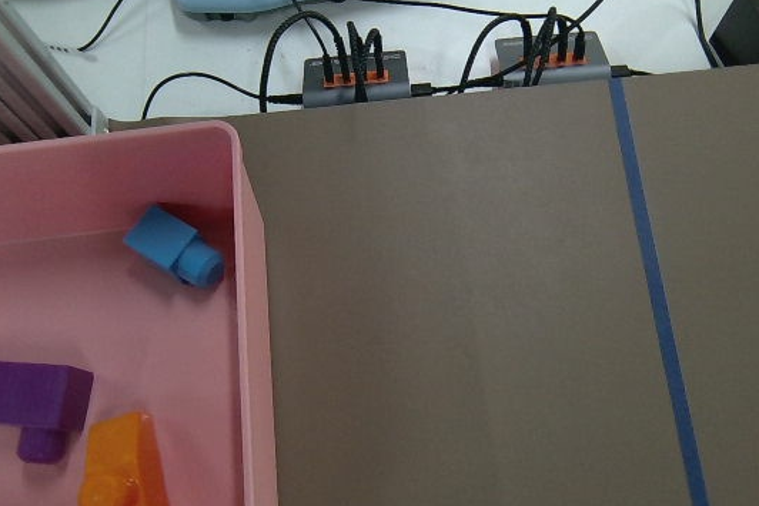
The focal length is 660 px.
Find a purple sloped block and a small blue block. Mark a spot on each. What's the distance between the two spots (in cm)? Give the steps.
Purple sloped block: at (36, 396), depth ~ 38.8 cm
Small blue block: at (160, 238), depth ~ 41.9 cm
Difference in the image plane ~ 11.5 cm
Depth difference = 41.9 - 38.8 = 3.1 cm
Total distance = sqrt(difference in the image plane**2 + depth difference**2) = sqrt(11.5**2 + 3.1**2) = 11.9 cm
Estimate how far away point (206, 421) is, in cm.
41.5
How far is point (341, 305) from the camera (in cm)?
43.8
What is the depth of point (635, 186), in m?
0.46
